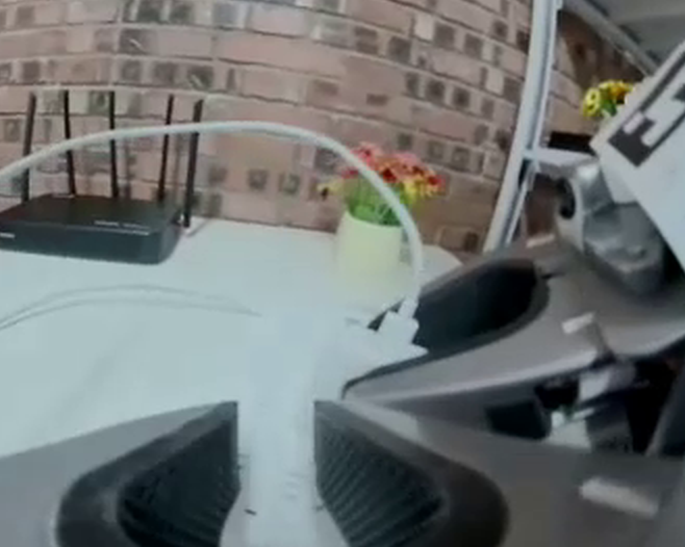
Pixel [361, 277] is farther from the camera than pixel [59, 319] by 259 mm.
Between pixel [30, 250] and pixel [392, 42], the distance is 698 mm.
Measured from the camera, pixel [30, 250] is 269 mm away.
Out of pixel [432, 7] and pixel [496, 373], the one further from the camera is pixel [432, 7].
